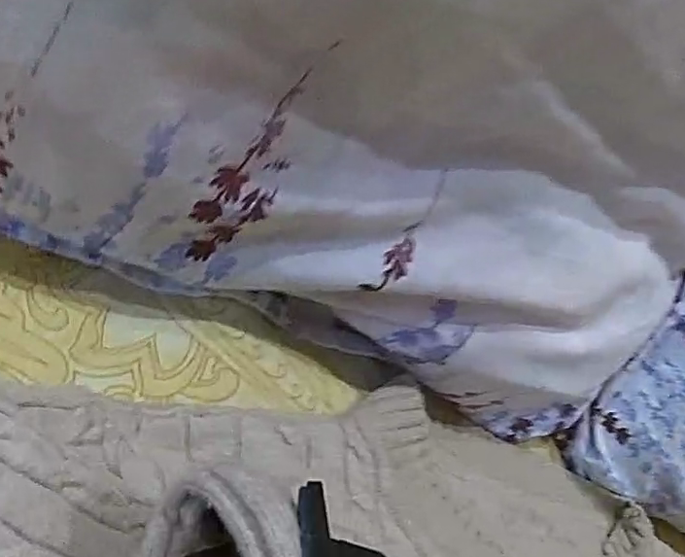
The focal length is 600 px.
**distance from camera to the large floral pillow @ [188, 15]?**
11.5 cm

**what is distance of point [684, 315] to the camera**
28.1 cm

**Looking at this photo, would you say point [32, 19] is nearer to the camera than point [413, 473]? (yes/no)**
yes

